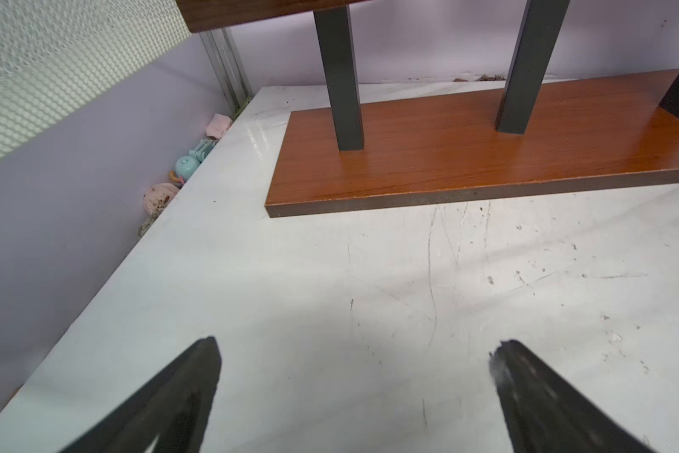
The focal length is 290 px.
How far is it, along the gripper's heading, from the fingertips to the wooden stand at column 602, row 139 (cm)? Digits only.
19.0
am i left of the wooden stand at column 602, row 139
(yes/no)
yes
